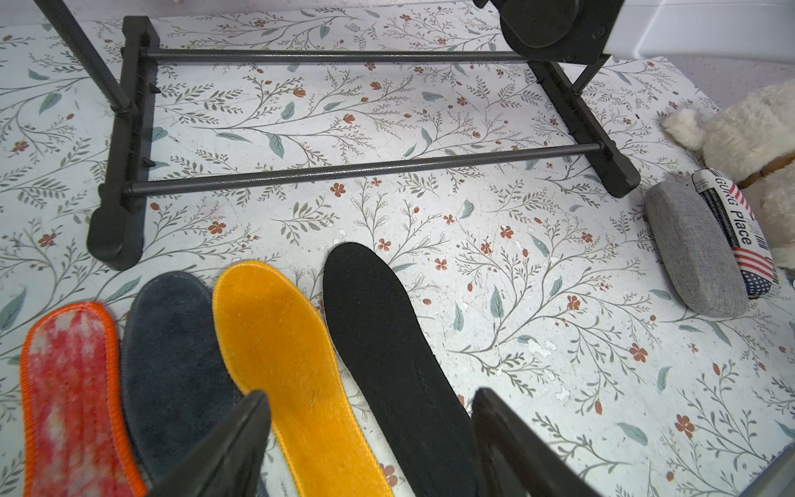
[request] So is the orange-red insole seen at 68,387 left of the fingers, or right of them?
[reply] Left
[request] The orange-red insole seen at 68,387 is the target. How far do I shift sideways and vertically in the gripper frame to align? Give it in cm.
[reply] Left by 22.2 cm, down by 8.6 cm
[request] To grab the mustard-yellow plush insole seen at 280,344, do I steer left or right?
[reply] Left
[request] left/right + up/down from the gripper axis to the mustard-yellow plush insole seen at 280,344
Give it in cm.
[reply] Left by 8.1 cm, down by 8.2 cm
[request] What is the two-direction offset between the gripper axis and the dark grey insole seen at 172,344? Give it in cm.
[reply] Left by 16.1 cm, down by 7.5 cm
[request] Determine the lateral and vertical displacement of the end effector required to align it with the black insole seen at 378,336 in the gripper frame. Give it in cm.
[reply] Left by 0.1 cm, down by 8.6 cm
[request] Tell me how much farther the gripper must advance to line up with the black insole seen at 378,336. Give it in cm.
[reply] 12.0 cm
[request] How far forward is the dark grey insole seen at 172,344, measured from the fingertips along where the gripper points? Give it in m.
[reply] 0.099 m
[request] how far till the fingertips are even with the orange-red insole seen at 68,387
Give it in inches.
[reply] 2.8 in
